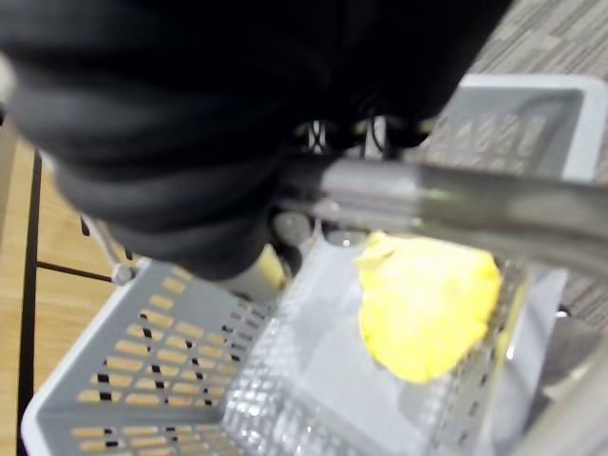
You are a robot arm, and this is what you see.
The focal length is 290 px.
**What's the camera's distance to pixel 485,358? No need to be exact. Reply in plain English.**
About 189 millimeters from the camera.

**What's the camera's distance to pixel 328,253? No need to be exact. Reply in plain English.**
About 360 millimeters from the camera.

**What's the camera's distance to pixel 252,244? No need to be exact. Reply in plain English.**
About 76 millimeters from the camera.

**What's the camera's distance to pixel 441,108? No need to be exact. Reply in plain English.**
About 86 millimeters from the camera.

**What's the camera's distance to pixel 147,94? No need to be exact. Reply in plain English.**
About 44 millimeters from the camera.

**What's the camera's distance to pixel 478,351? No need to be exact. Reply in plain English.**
About 207 millimeters from the camera.

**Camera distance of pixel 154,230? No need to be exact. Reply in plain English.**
Its depth is about 62 millimeters.

